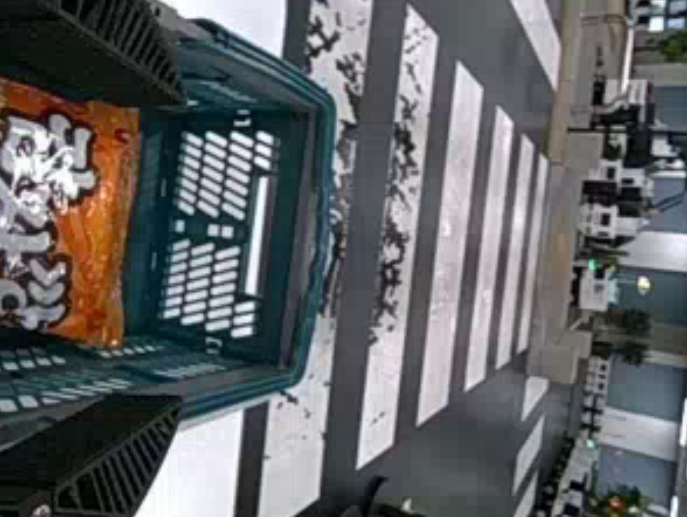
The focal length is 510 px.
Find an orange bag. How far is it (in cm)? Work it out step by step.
Position in the image: (45, 153)
Edge pixels: (23, 326), (44, 93)
Apparent size = √((44 − 23)² + (326 − 93)²) = 234 px
Real size ≈ 13.1 cm
Depth = focal length × real size ÷ apparent size = 510 × 13.1 ÷ 234 = 28.6 cm
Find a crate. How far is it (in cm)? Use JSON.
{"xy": [227, 239], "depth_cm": 38.6}
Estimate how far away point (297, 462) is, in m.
2.010
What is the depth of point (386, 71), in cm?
230.1
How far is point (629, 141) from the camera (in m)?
8.948
